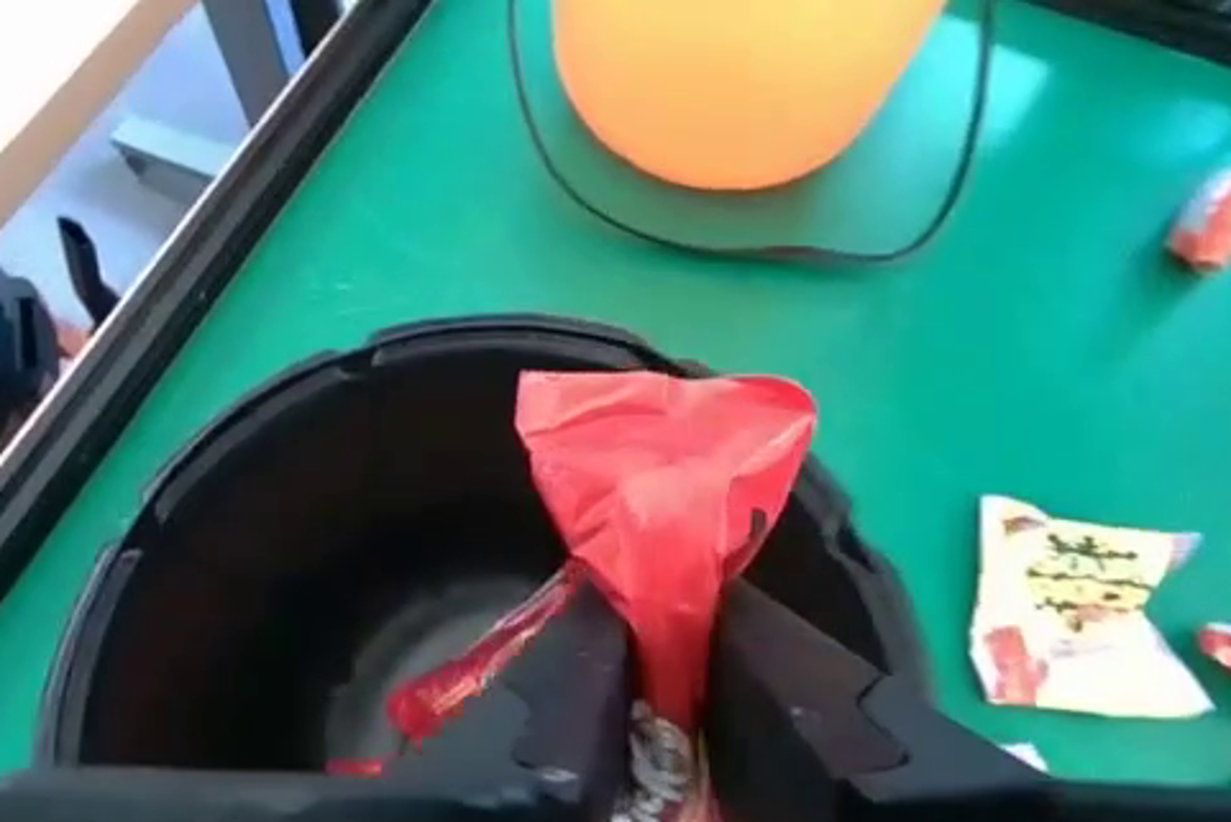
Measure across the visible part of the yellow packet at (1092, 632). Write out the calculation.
Real span ≈ 6.7 cm
Edge pixels: (1086, 711), (1101, 527)
Apparent span = √((1101 - 1086)² + (711 - 527)²) = 185 px
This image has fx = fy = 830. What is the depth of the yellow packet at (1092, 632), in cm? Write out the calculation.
Distance from the camera = focal length · real span / apparent span = 830 · 6.7 / 185 = 30.1 cm
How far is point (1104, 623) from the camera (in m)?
0.291
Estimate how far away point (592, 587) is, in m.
0.096
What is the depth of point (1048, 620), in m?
0.295
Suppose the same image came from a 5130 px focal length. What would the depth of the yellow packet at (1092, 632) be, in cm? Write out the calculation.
Distance from the camera = focal length · real span / apparent span = 5130 · 6.7 / 185 = 185.8 cm
